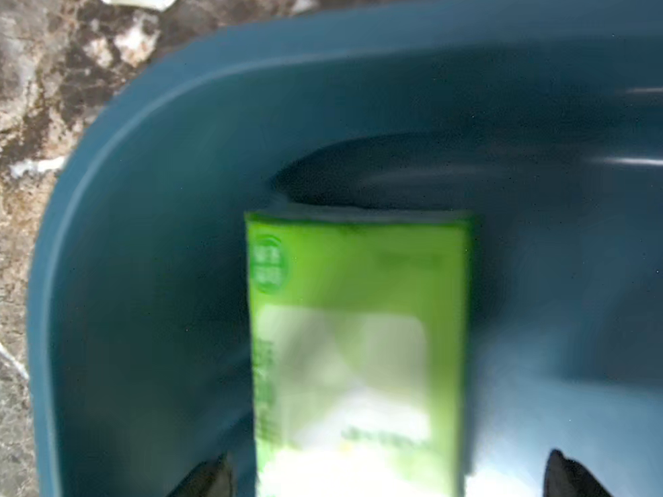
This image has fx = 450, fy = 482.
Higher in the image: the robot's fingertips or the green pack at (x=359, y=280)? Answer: the green pack at (x=359, y=280)
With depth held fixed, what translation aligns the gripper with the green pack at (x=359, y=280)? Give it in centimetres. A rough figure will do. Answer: 1 left; 3 up
